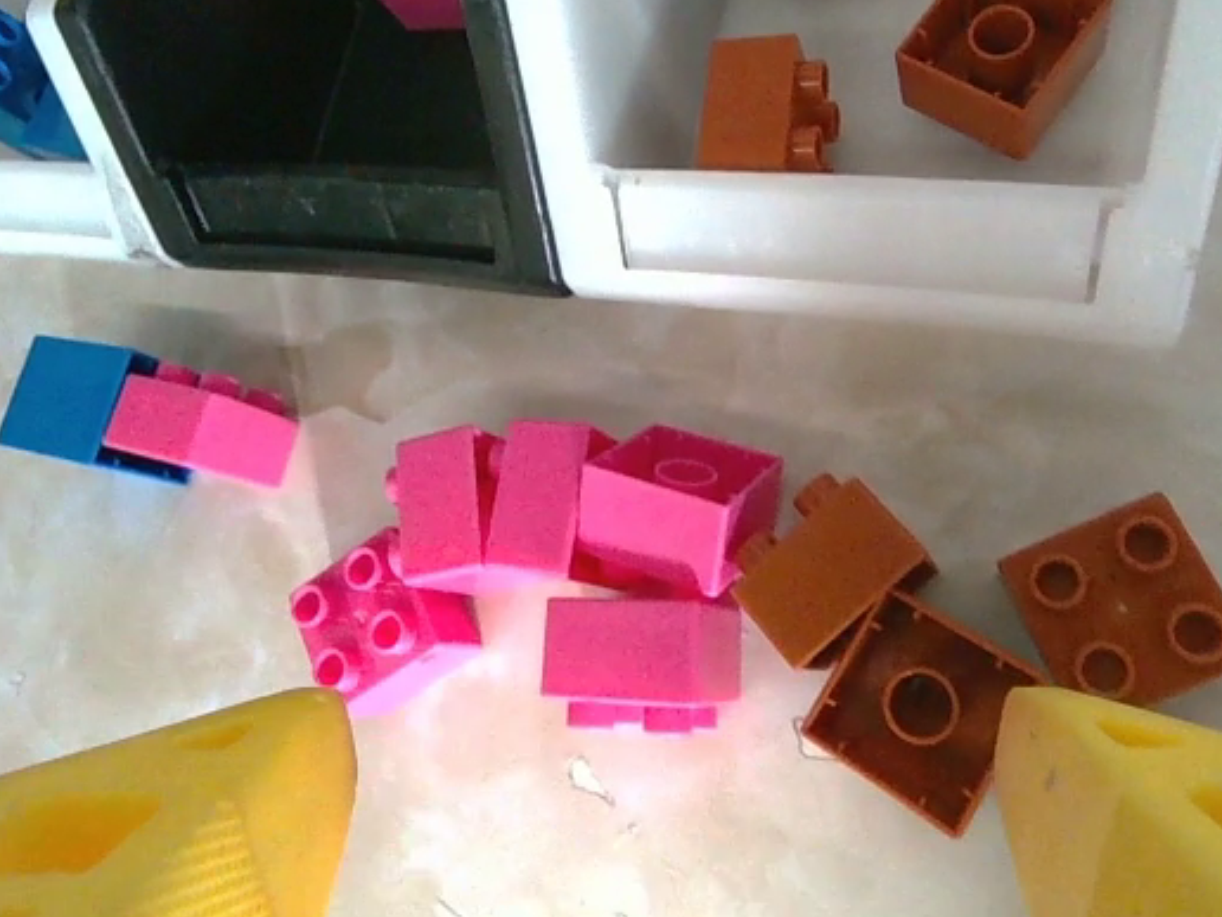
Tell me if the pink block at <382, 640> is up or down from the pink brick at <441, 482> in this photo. down
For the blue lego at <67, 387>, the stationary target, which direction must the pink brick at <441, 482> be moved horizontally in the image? left
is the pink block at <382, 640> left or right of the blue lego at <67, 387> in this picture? right
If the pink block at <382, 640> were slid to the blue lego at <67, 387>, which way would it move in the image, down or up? up
